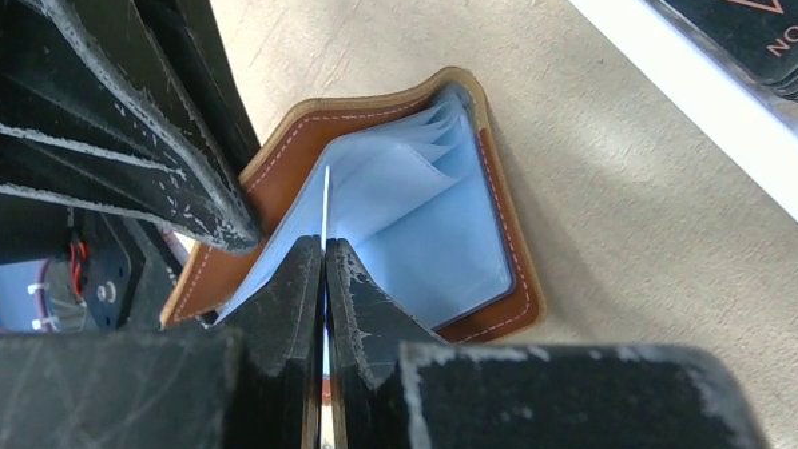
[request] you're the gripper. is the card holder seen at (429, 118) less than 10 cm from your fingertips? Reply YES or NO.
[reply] YES
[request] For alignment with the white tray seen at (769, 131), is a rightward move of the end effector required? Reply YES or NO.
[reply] YES
